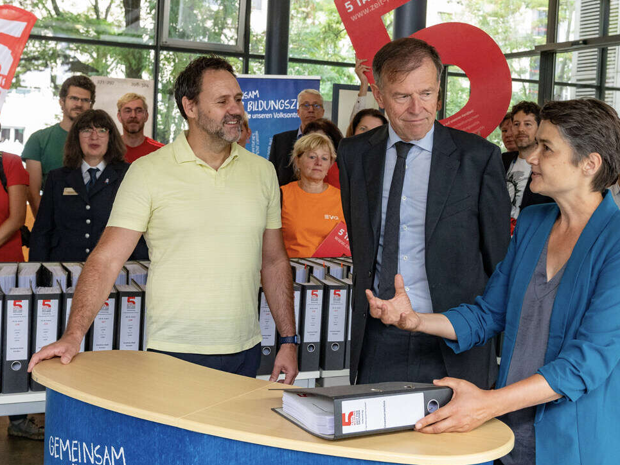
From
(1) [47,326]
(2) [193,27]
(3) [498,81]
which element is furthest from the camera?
(2) [193,27]

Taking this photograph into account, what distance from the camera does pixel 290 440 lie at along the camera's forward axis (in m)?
1.52

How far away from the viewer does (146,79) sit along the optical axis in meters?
9.48

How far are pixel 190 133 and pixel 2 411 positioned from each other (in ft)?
3.85

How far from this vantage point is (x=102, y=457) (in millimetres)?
1806

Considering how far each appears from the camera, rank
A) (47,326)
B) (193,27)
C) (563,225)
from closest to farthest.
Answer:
(563,225), (47,326), (193,27)

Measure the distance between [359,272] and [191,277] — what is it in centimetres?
52

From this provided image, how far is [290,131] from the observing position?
18.5ft

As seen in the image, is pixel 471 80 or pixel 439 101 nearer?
pixel 439 101

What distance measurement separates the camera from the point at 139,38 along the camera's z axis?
9.42m

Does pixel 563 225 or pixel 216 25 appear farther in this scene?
pixel 216 25

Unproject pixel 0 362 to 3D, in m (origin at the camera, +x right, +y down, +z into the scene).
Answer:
(-1.08, 0.45, 2.71)

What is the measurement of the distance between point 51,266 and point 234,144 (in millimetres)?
1003

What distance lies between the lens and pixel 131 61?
939 centimetres

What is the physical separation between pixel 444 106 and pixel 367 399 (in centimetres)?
908

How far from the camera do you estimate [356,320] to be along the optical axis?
7.76 ft

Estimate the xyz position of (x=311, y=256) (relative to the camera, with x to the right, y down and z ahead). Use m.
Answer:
(0.01, 0.13, 4.03)

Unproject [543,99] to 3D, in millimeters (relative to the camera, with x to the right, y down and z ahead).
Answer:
(2678, -1524, 8799)

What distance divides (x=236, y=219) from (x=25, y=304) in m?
0.85

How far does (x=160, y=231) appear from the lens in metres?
2.43

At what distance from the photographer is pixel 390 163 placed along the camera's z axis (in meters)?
2.39

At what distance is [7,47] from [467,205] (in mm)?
6409
